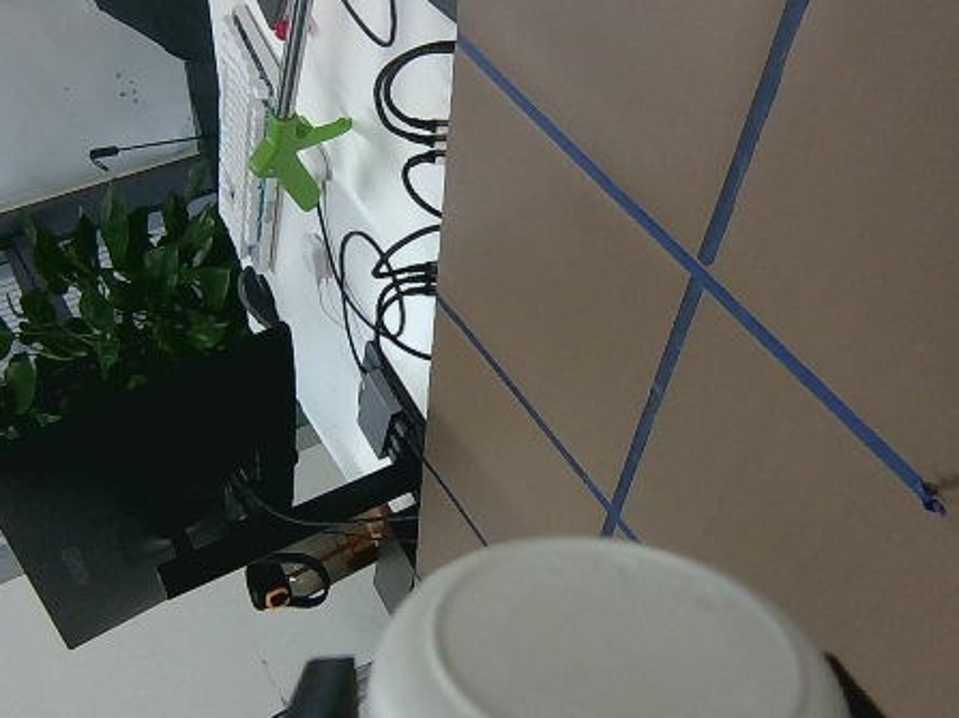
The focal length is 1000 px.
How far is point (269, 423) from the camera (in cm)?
109.3
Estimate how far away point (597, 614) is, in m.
0.125
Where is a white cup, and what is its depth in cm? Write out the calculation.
Position in the image: (584, 695)
Edges: (367, 696), (842, 696)
Span in pixels = 842 - 367 = 475 px
True span ≈ 5.6 cm
Distance = focal length · true span / span in pixels = 1000 · 5.6 / 475 = 11.8 cm
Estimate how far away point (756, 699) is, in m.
0.113
